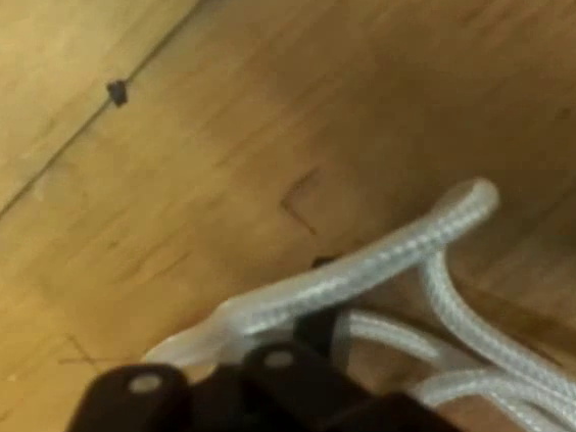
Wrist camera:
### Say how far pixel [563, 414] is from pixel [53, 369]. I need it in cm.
About 12.3 cm, straight-line.

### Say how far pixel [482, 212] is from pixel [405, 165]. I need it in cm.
About 1.9 cm, straight-line.

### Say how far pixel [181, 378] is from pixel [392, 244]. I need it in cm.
About 5.8 cm, straight-line.

